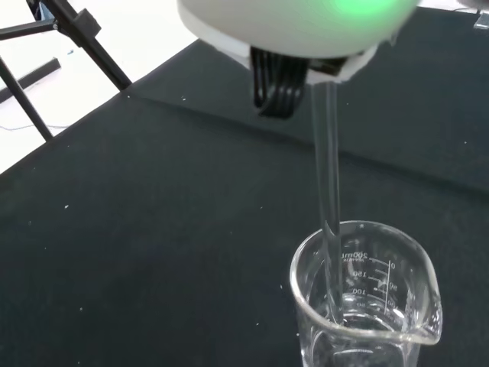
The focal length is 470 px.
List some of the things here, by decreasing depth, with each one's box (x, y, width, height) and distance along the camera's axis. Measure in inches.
black metal stand: [0, 58, 61, 45], 94.2 in
black metal stand: [0, 0, 131, 141], 22.2 in
clear glass beaker: [290, 221, 152, 146], 10.8 in

